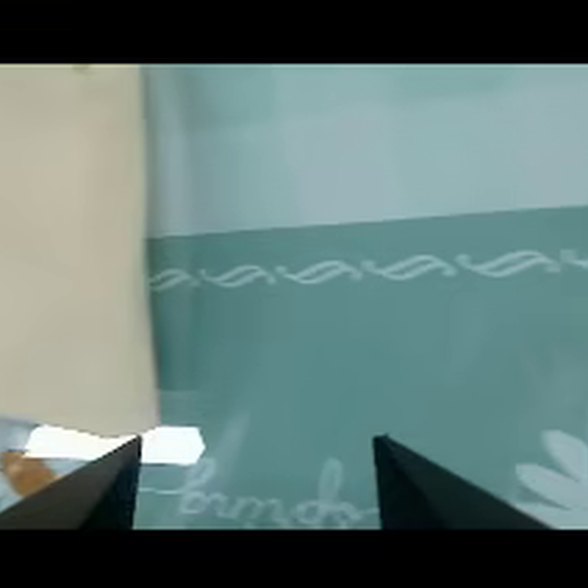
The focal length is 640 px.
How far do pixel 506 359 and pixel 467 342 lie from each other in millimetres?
16

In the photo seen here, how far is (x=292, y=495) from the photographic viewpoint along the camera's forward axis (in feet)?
0.994

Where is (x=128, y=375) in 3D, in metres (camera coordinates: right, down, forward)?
(-0.080, 0.040, 0.303)

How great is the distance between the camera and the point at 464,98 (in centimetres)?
23.3

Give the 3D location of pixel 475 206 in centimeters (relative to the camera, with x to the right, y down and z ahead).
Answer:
(6.7, -3.2, 24.4)

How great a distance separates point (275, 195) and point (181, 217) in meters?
0.043

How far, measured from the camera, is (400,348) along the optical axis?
26.9 cm

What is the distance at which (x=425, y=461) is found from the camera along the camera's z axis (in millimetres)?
174

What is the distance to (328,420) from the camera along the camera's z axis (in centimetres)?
28.6

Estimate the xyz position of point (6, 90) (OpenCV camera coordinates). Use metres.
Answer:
(-0.118, -0.084, 0.261)

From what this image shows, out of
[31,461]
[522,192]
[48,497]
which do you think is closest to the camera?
[48,497]

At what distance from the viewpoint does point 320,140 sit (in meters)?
0.247

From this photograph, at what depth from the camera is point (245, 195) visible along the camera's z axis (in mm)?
262

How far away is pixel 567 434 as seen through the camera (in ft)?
0.862

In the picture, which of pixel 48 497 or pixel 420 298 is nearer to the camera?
pixel 48 497

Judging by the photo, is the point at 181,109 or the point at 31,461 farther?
the point at 31,461

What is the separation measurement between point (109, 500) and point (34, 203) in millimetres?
167

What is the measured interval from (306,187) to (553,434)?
0.465 feet

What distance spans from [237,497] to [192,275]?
116 mm

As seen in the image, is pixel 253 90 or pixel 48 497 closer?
pixel 48 497

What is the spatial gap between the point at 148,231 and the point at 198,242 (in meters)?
0.023

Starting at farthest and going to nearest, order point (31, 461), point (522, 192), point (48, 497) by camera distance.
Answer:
point (31, 461)
point (522, 192)
point (48, 497)

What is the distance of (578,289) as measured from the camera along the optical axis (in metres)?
0.245
